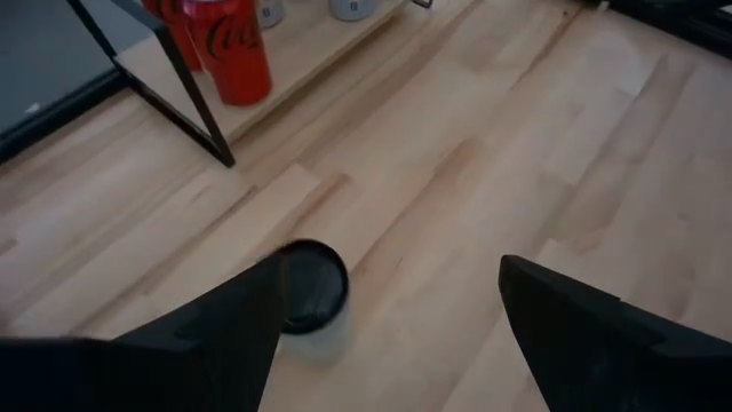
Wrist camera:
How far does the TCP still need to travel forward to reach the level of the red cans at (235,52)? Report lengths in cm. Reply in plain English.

In the gripper's forward direction, the gap from the tips to the red cans at (235,52) measures 27.1 centimetres.

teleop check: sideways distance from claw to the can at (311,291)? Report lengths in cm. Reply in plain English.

With respect to the gripper tips, the lateral displacement of the can at (311,291) is 4.2 centimetres left.

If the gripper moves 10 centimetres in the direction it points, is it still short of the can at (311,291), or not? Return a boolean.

false

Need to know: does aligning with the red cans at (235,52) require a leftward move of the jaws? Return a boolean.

true

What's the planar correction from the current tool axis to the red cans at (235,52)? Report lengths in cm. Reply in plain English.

Aligning the claw with the red cans at (235,52) in the gripper frame takes 13.4 centimetres left and 7.6 centimetres up.

